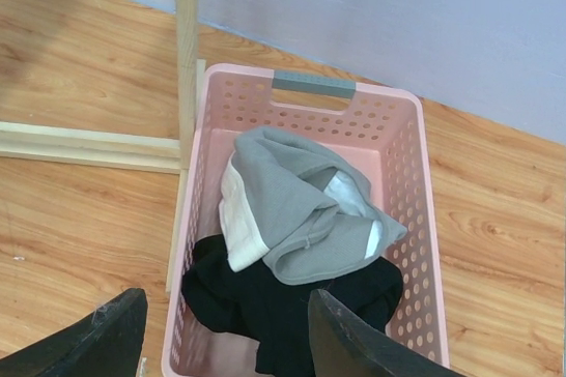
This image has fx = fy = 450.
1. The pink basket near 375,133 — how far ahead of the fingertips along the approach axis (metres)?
The pink basket near 375,133: 0.313 metres.
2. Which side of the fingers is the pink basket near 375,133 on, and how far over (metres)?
It comes to 0.144 metres to the right.
